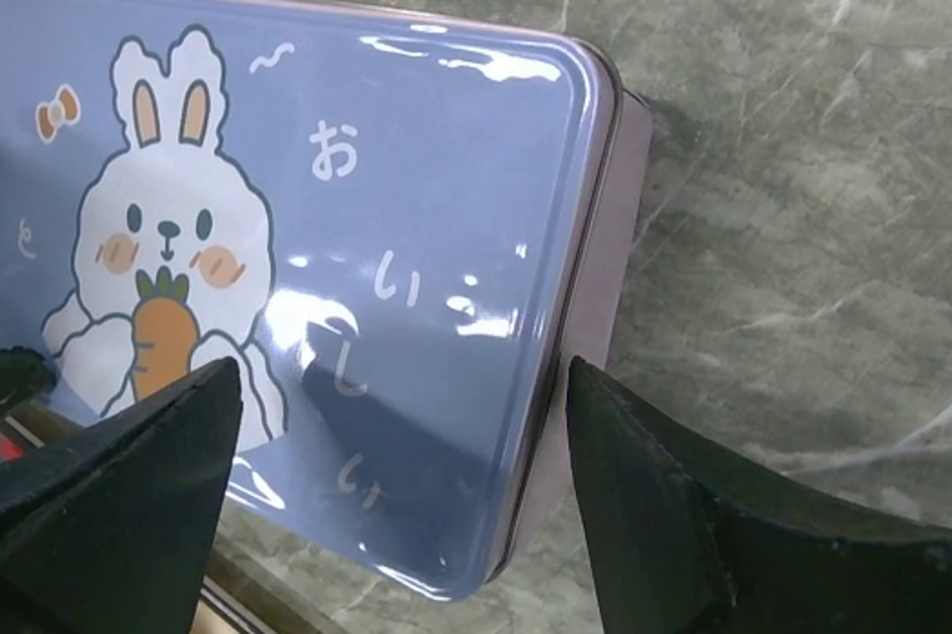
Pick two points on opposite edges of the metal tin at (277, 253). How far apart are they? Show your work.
Actual size: about 11.3 cm
Opposite edges: (240, 502), (316, 5)
Size in the image = sqrt((316 - 240)^2 + (502 - 5)^2) = 503 px
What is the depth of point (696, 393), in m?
0.181
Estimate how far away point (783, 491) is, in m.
0.081
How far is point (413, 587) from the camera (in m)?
0.149
